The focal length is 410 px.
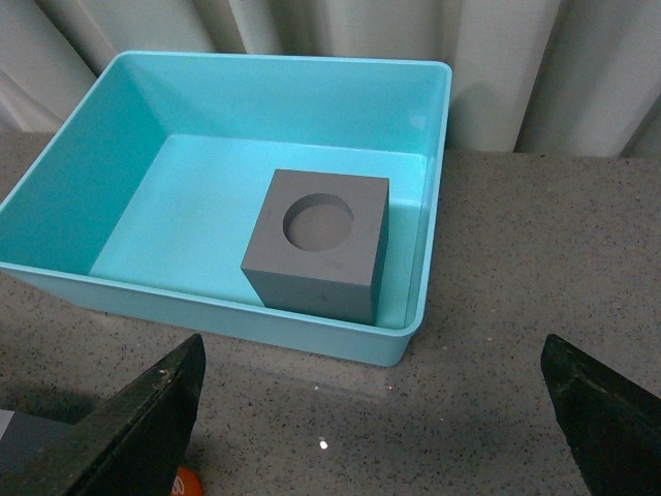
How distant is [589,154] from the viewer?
0.41 m

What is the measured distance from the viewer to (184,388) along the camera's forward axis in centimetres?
8.6

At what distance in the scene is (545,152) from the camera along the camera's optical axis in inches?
17.08

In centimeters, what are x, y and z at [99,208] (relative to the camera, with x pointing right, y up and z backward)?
(-22.6, 4.4, -39.8)

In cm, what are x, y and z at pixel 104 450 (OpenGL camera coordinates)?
(-3.5, -3.0, -6.3)

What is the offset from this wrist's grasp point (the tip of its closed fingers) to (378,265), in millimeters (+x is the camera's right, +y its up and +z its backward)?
(26, 14, -200)

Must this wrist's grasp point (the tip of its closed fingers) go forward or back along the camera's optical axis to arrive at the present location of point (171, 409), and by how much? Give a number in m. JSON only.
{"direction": "back", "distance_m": 0.019}

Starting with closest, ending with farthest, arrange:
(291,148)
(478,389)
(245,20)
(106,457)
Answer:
(106,457)
(478,389)
(245,20)
(291,148)

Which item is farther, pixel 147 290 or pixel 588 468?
pixel 147 290

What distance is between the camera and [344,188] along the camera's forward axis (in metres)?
0.30

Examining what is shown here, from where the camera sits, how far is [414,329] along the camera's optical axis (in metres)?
0.22

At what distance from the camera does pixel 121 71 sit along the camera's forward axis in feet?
1.33

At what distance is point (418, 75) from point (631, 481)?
1.111ft

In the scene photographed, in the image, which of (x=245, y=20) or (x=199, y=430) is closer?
(x=199, y=430)

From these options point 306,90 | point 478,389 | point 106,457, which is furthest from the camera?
point 306,90

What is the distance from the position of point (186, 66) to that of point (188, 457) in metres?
0.35

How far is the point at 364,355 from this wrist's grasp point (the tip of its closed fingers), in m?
0.20

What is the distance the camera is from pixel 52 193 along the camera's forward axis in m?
0.35

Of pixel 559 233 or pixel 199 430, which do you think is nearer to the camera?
pixel 199 430

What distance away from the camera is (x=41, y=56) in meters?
0.40

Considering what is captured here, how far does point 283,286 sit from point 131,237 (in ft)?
0.68

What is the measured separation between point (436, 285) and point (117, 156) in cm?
33.6

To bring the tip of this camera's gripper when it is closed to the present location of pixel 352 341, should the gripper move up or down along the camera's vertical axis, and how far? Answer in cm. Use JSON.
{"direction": "down", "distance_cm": 3.3}

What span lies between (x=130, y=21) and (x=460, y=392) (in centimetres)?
42.2

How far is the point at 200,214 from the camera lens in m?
0.41

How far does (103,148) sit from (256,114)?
15.3cm

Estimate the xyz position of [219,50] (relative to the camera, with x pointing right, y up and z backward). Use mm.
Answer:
(-110, 200, -403)
